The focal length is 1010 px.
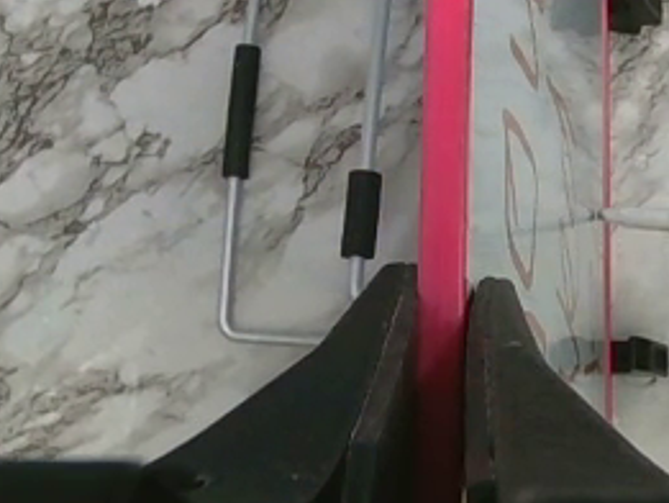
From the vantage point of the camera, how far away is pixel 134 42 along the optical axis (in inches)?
15.66

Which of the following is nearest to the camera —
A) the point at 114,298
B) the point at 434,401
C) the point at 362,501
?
the point at 362,501

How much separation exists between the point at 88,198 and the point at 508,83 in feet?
0.803

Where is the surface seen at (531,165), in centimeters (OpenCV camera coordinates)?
(3.9, -1.7, 19.8)

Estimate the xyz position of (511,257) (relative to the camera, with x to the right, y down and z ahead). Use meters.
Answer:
(0.030, 0.001, 0.169)

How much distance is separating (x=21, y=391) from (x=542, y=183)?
230 mm

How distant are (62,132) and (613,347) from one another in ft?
0.749

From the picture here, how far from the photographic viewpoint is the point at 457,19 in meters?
0.138

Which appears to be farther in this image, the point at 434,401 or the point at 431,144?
the point at 431,144

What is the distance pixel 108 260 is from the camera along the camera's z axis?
1.262 ft

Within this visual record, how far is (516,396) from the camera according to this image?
0.317ft

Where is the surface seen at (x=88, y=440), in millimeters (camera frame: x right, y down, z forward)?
(-85, 66, 375)

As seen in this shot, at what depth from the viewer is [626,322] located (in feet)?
1.349

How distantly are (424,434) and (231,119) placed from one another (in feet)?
1.038

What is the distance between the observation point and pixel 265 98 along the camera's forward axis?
0.402m

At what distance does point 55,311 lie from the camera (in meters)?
0.380

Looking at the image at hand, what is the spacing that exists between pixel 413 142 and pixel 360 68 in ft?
0.123

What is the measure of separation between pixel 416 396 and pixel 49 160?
12.34 inches

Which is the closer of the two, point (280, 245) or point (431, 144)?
point (431, 144)

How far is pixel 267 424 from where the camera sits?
0.091 metres

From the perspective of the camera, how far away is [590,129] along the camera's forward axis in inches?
13.29

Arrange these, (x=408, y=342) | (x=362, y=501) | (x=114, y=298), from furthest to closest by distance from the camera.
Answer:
1. (x=114, y=298)
2. (x=408, y=342)
3. (x=362, y=501)

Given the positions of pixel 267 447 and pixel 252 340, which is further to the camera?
pixel 252 340
